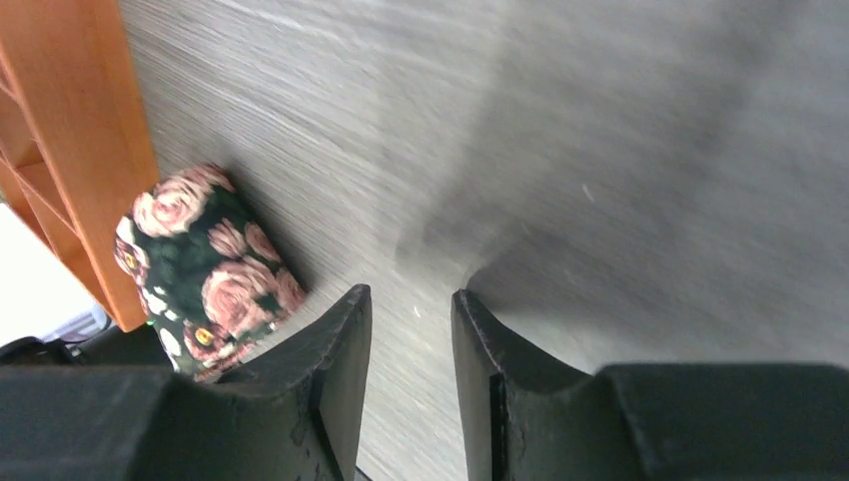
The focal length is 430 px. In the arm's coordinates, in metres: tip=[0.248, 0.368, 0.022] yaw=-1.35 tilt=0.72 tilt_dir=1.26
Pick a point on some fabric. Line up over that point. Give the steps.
Fabric: pixel (195, 253)
Where the gripper would land: (429, 283)
Error right in the image ≈ -0.089 m
Error up in the image ≈ -0.001 m
Image right, in the arm's axes = (cos(yaw), sin(yaw)) = (cos(-1.35), sin(-1.35)) = (0.219, -0.976)
Image up, in the arm's axes = (-sin(yaw), cos(yaw)) = (0.976, 0.219)
Move = error right * image right + error up * image up = -0.089 * (0.219, -0.976) + (-0.001) * (0.976, 0.219) = (-0.020, 0.087) m
Target = tip + move = (0.248, 0.368) + (-0.020, 0.087) = (0.228, 0.455) m
Length of the move = sqrt((-0.020)^2 + 0.087^2) = 0.089 m
Lined up before moving (within 0.02 m)? 0.089 >= 0.02, so no
